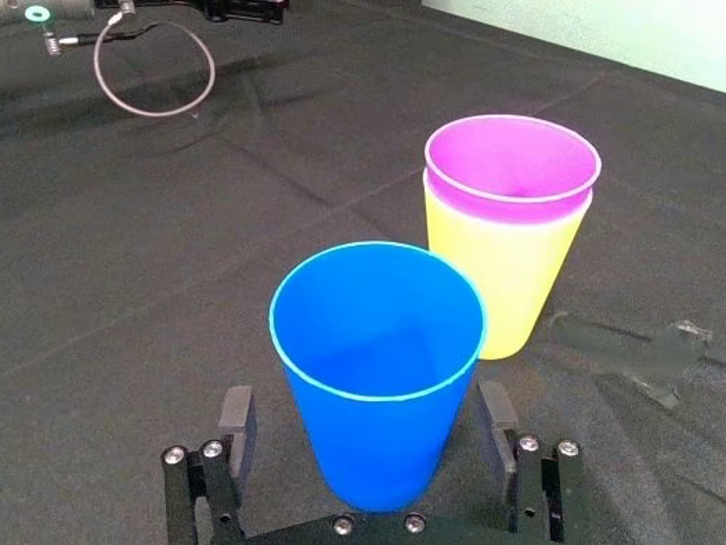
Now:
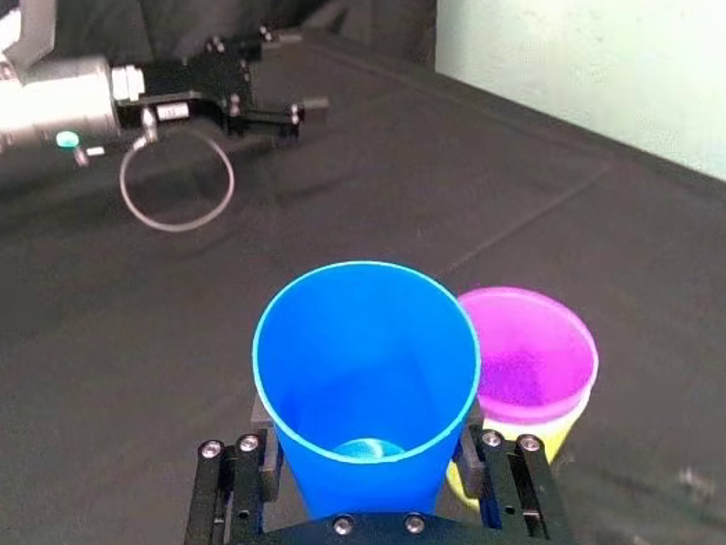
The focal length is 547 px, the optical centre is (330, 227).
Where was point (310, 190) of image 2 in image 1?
[294, 98]
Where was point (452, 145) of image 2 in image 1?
[440, 63]
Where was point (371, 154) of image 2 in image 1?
[357, 70]
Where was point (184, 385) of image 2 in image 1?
[160, 259]
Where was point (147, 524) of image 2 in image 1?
[117, 379]
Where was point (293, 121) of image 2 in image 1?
[278, 1]
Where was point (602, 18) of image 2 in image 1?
out of view
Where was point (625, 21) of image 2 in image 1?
out of view
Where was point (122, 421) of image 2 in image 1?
[93, 291]
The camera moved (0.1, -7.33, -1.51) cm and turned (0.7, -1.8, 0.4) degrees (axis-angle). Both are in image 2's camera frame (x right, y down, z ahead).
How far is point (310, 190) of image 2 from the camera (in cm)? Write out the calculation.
Same point in image 1: (294, 98)
Lens distortion: small
With the camera's turn undone = (294, 98) rotated by (-0.7, 1.8, -0.4) degrees = (310, 105)
Disparity in y = 105 - 190 = -85 px
Pixels from centre = 105 - 227 = -122 px
Depth = (focal length * move down - pixels from centre * move ahead) / disparity = (547 * (-7.33) - (-122) * (-1.51)) / (-85) = (-4009.51 - 184.22) / (-85) = -4193.73 / (-85) = 49.3 cm
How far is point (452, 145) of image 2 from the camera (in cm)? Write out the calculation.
Same point in image 1: (440, 63)
Lens distortion: small
With the camera's turn undone = (440, 63) rotated by (-0.7, 1.8, -0.4) degrees = (456, 68)
Disparity in y = 68 - 145 = -77 px
Pixels from centre = 68 - 227 = -159 px
Depth = (focal length * move down - pixels from centre * move ahead) / disparity = (547 * (-7.33) - (-159) * (-1.51)) / (-77) = (-4009.51 - 240.09) / (-77) = -4249.6 / (-77) = 55.2 cm
